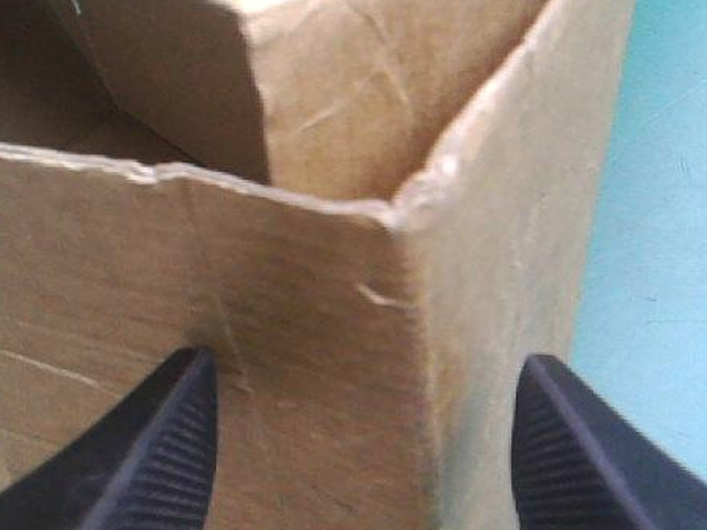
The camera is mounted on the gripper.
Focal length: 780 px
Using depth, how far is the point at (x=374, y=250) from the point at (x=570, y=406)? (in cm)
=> 3.4
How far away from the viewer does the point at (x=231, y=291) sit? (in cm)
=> 11.0
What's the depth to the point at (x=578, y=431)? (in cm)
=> 9.6
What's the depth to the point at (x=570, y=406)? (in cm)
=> 10.1
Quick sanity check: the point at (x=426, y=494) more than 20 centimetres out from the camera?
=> Nope.
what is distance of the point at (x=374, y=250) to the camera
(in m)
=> 0.090
